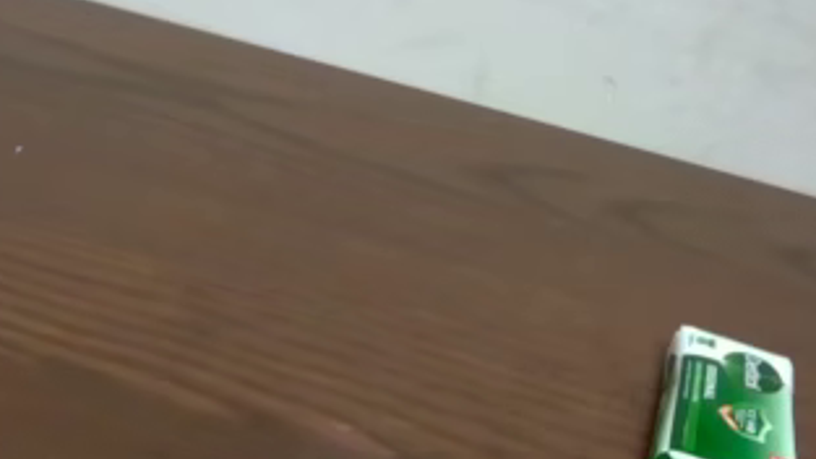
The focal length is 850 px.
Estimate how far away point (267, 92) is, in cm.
55.6
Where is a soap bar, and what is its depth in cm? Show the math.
Location: (720, 452)
Edges: (660, 403), (793, 448)
Span in pixels = sqrt((793 - 660)**2 + (448 - 403)**2) = 140 px
Real span ~ 5.6 cm
Depth = focal length * real span / span in pixels = 850 * 5.6 / 140 = 34.0 cm
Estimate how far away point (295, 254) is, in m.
0.418
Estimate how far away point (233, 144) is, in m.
0.491
